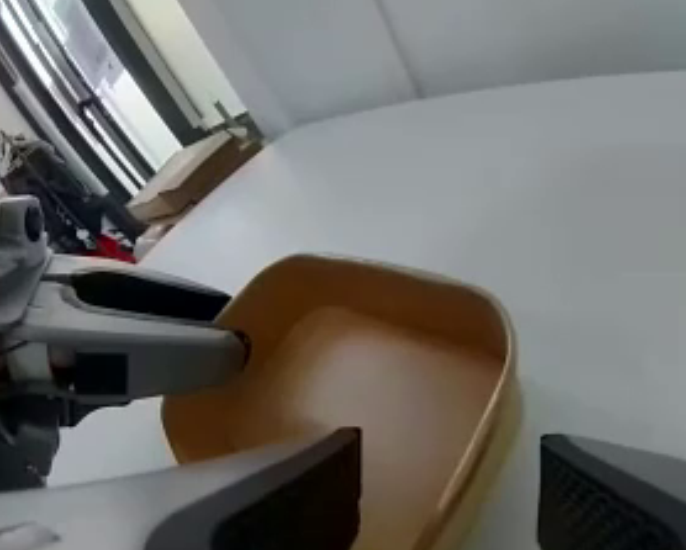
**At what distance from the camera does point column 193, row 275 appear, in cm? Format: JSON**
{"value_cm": 44.3}

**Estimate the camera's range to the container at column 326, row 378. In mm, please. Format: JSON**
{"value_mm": 191}

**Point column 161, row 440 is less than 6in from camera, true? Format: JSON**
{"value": false}

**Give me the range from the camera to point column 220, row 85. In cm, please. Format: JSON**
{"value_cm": 127.3}

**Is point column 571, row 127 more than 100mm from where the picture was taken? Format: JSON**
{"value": true}

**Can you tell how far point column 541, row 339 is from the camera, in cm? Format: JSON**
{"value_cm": 15.6}

